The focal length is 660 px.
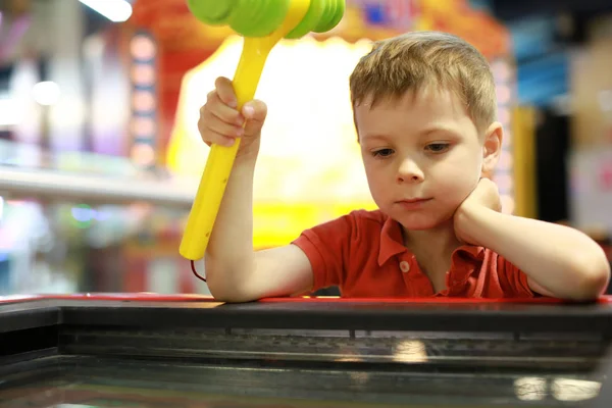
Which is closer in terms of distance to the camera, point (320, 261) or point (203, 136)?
point (203, 136)

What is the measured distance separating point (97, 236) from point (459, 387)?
3201 mm

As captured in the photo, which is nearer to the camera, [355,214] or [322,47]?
[355,214]

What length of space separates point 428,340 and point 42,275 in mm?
2481

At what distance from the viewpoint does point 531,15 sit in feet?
16.5

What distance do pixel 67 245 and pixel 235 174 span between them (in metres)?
2.58

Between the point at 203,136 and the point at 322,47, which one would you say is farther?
the point at 322,47

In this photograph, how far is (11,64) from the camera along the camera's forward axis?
3725 mm

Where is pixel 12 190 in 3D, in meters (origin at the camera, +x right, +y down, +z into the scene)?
(-0.58, -0.03, 1.30)

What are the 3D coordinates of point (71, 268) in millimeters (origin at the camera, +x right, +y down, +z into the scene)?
(-1104, 305, 3113)

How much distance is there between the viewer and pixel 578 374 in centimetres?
55

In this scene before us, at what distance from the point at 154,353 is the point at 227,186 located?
221mm

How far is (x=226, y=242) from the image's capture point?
2.63 feet

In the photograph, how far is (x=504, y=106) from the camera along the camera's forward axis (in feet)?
12.7

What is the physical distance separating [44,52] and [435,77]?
3.38 m

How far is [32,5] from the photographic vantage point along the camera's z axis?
11.6 feet

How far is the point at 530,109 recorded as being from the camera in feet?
19.0

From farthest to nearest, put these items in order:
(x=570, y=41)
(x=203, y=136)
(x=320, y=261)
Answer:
(x=570, y=41) > (x=320, y=261) > (x=203, y=136)

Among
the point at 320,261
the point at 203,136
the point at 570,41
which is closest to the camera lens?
the point at 203,136

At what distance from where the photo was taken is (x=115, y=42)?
12.1 feet

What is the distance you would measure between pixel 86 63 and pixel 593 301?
12.0ft

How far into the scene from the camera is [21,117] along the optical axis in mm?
3805

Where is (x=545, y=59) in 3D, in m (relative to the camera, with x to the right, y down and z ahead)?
(2.25, -1.36, 6.21)
